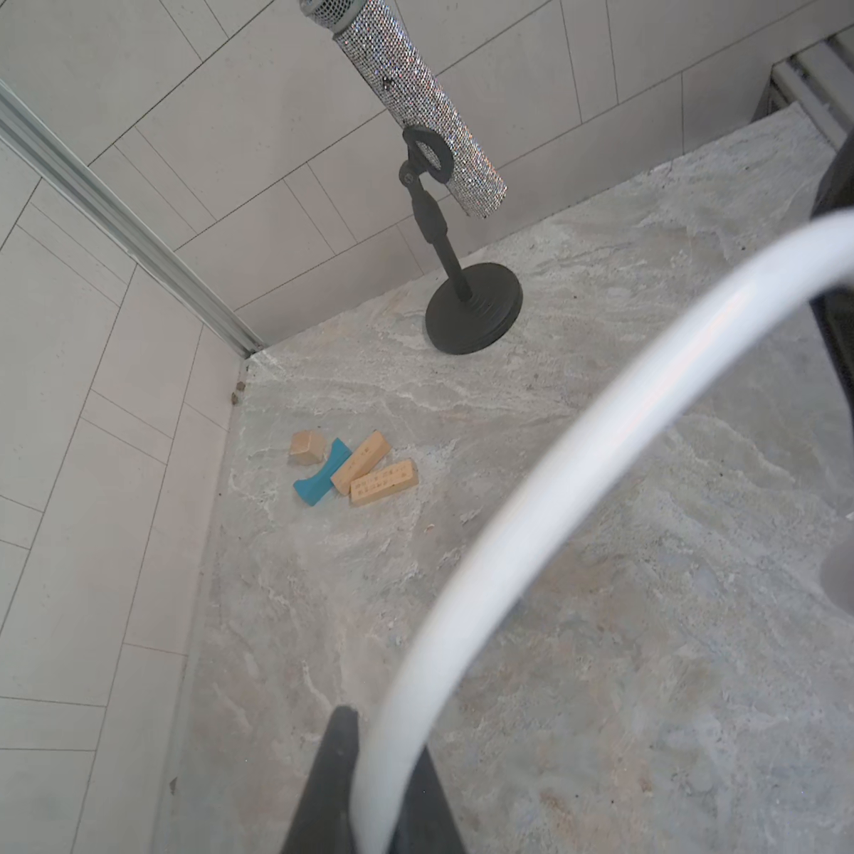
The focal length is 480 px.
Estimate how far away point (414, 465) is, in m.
0.504
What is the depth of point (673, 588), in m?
0.347
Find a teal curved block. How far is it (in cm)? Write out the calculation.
Pixel: (314, 487)
Edge pixels: (301, 497), (347, 447)
Apparent size = √((347 - 301)² + (497 - 447)²) = 68 px
Physical size ≈ 7.5 cm
Distance from the camera = focal length · physical size / apparent size = 480 · 7.5 / 68 = 52.9 cm
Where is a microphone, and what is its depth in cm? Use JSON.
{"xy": [371, 33], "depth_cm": 33.0}
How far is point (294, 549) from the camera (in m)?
0.547
